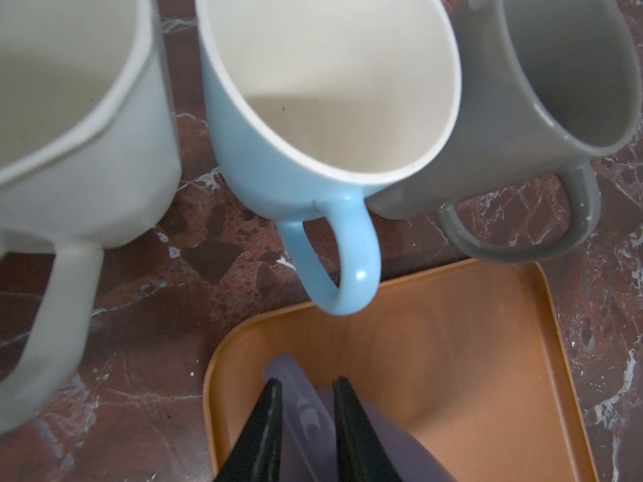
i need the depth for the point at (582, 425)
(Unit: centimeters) 22.7 cm
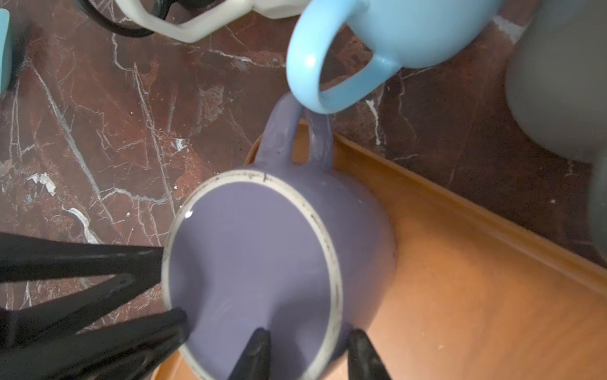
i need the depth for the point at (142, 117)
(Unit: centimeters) 25.2 cm
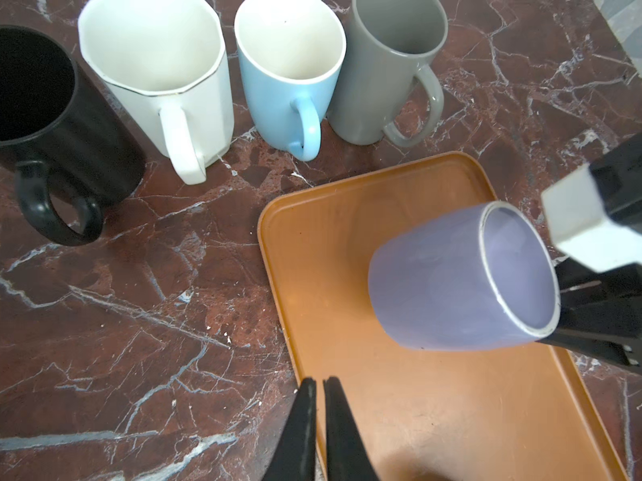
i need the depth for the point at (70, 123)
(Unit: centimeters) 16.8 cm
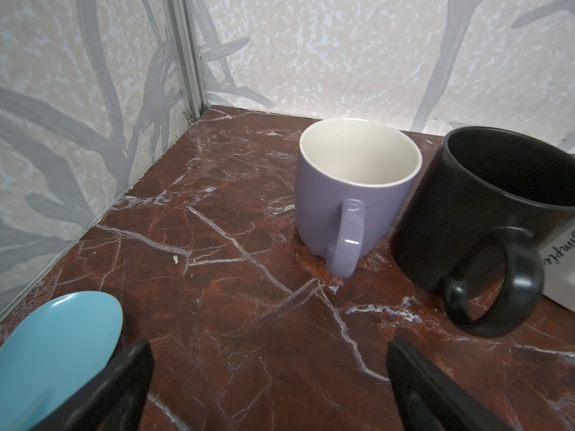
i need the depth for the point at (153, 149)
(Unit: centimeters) 38.0 cm
